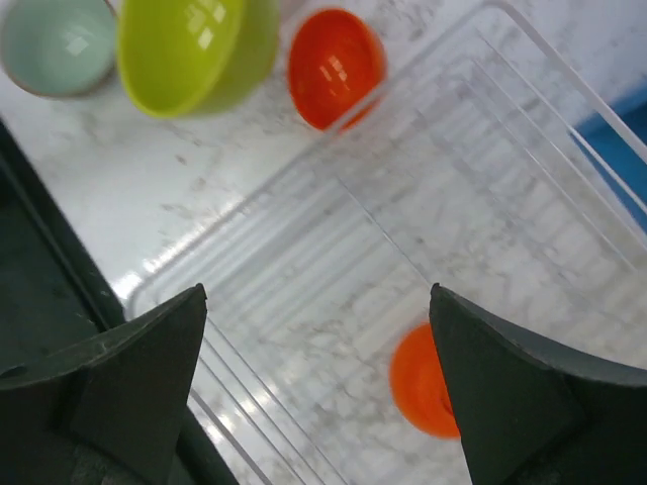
which way does the yellow-green bowl at (x=192, y=56) move in the image to get to the orange bowl at (x=419, y=389), up or down?
A. up B. down
B
The orange bowl at (x=419, y=389) is where the yellow-green bowl at (x=192, y=56) has to end up. Which way does it move, left or right?
A. left B. right
B
Is 380 mm forward too short, in the sense that the gripper's fingertips would stop short of the yellow-green bowl at (x=192, y=56)?
A. Yes B. No
B
